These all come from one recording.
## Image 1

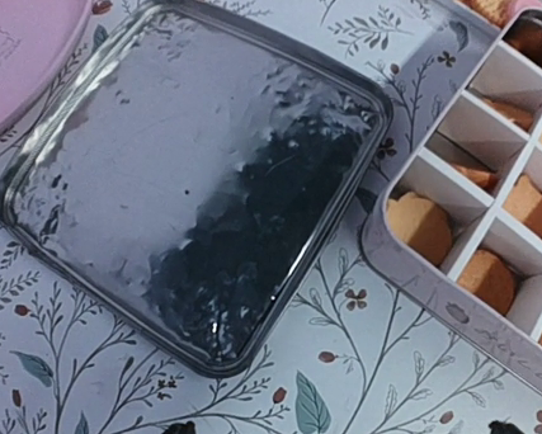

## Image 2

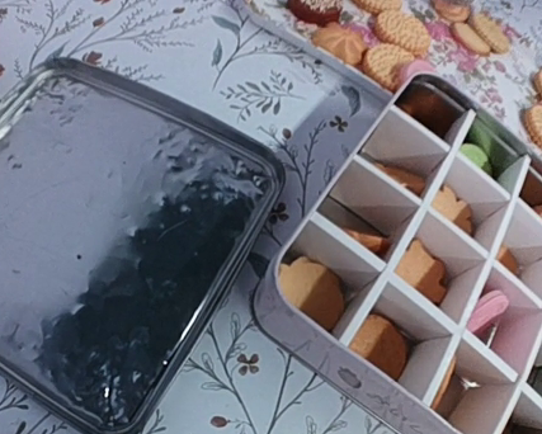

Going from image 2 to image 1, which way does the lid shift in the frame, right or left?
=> Right.
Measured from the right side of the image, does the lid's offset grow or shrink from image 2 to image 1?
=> Shrink.
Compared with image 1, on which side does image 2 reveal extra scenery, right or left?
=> Right.
